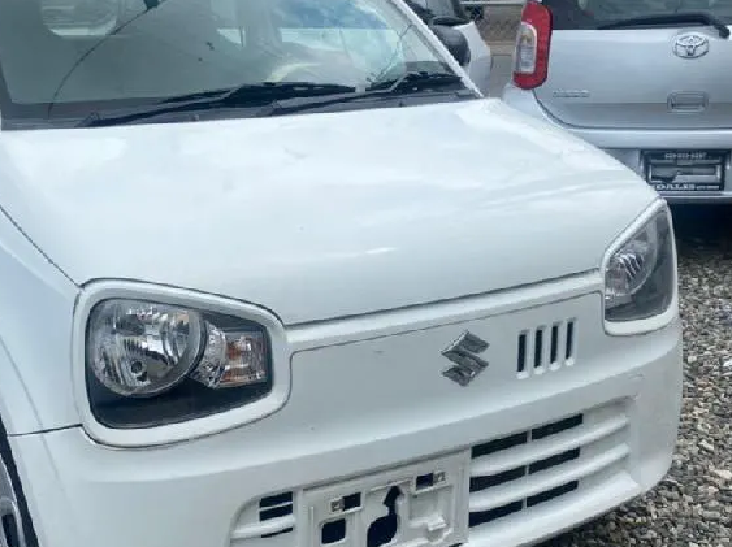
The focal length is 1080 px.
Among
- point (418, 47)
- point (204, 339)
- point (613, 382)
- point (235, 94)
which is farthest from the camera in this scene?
point (418, 47)

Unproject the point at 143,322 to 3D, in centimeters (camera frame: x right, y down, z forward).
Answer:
(-43, 10, 208)

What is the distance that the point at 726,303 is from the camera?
4.97 m

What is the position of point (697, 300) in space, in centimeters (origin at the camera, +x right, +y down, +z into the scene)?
(151, 12, 501)

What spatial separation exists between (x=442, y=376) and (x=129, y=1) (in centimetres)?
168

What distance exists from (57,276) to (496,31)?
330 inches

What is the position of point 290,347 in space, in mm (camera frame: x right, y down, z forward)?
(-149, 146, 2126)

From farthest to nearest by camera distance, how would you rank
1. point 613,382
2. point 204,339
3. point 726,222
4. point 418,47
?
point 726,222 > point 418,47 > point 613,382 > point 204,339

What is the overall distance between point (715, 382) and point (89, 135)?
2.58 m

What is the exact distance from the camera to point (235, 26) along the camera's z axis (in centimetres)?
333

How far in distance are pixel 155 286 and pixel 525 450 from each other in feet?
3.04

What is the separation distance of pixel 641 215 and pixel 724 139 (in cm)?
265

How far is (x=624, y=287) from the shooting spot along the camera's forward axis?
2.63m

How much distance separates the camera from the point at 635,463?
2.71 metres

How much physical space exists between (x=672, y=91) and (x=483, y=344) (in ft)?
10.5

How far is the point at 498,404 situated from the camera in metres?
2.34

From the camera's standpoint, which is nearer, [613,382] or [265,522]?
[265,522]

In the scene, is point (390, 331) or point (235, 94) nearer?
point (390, 331)

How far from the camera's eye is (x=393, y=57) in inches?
137

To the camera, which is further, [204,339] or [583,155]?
[583,155]

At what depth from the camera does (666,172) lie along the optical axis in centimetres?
520

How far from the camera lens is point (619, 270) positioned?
8.57 ft

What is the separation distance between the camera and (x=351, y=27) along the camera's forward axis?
3555mm
